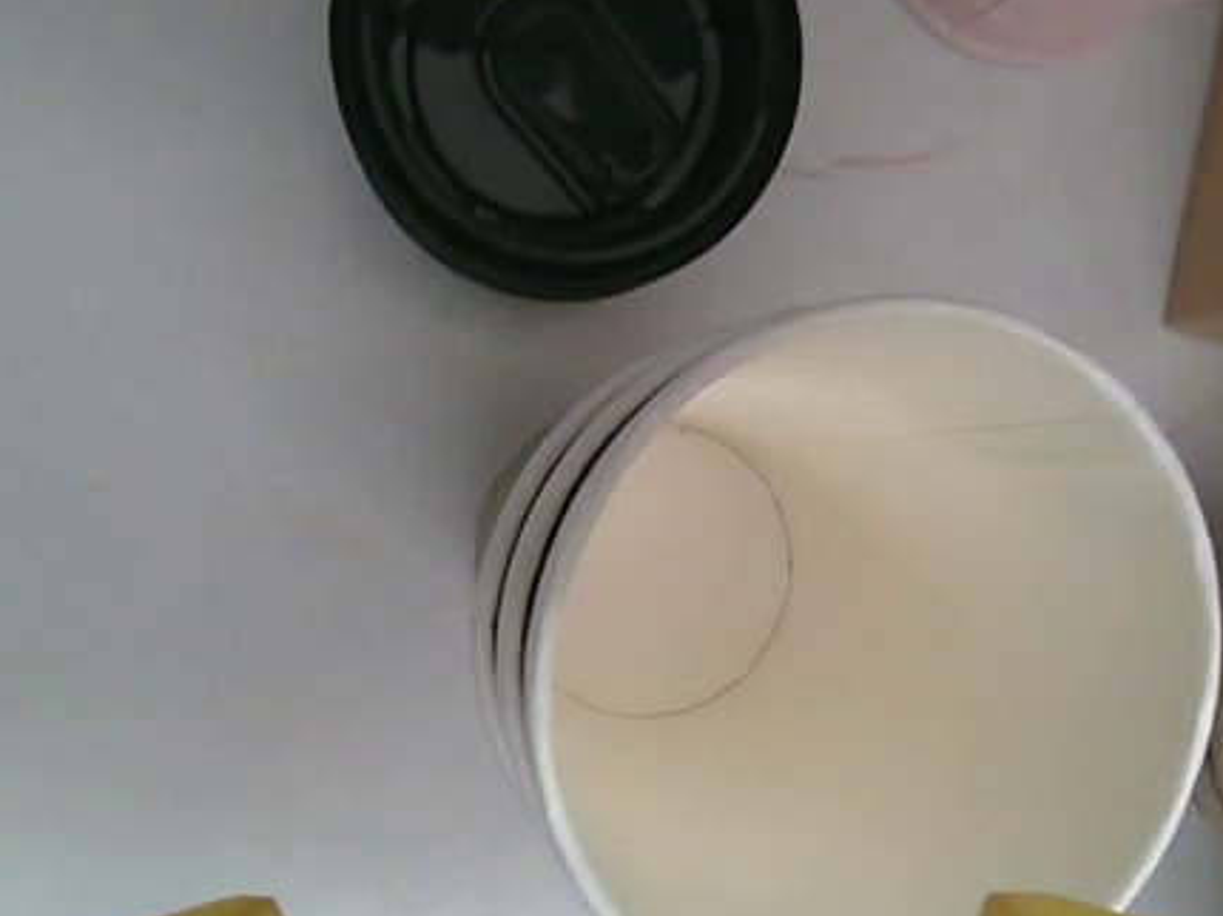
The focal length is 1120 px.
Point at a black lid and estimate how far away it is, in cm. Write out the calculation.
Position in the image: (561, 69)
Edges: (334, 78), (800, 78)
Apparent size = 800 - 334 = 466 px
Actual size ≈ 9.0 cm
Depth = focal length · actual size / apparent size = 1120 · 9.0 / 466 = 21.6 cm
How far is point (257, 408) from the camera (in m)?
0.24
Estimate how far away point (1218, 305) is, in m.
0.28
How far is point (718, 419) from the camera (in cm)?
23.9
